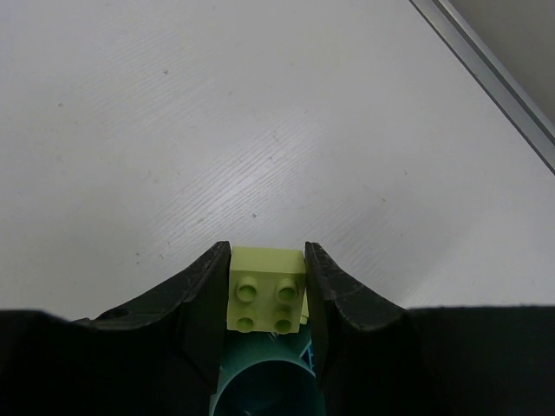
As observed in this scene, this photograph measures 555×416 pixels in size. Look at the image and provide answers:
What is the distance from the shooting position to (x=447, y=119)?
34.9 cm

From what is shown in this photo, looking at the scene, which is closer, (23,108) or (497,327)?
(497,327)

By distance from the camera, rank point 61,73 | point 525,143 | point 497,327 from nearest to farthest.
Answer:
point 497,327 < point 61,73 < point 525,143

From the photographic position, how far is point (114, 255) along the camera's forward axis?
0.896 ft

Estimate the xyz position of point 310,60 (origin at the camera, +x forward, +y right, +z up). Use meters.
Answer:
(0.332, 0.030, 0.150)

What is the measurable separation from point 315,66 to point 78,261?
275mm

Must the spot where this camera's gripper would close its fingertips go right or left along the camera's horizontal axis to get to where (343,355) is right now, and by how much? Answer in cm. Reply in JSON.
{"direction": "right", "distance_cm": 1.7}

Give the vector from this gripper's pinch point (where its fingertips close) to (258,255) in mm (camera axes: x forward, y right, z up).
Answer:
(-8, -3, -1)

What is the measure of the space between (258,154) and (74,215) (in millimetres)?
161

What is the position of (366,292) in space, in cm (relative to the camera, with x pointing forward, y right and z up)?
(8.9, 2.3, -2.1)

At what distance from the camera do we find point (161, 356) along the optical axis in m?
0.062

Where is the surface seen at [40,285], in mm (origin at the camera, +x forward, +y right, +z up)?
(260, -186, -56)

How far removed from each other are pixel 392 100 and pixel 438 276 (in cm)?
18.0

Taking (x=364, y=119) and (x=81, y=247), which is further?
(x=364, y=119)

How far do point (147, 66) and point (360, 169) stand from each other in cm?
21.6

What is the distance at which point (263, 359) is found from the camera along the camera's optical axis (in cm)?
16.8

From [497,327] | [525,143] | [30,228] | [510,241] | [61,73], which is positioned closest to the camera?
[497,327]

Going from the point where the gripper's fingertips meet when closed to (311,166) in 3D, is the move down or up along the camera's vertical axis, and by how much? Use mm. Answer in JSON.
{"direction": "up", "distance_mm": 59}

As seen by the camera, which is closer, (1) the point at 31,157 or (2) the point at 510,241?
(1) the point at 31,157

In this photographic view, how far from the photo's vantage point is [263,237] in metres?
0.297

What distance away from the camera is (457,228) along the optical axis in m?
0.331

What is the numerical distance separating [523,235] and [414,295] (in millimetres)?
138

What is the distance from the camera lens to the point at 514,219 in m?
0.344

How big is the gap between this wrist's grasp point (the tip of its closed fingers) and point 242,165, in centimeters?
16.7

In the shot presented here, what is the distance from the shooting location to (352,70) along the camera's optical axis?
0.338 metres

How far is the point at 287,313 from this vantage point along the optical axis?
0.140 m

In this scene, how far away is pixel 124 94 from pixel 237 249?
226 mm
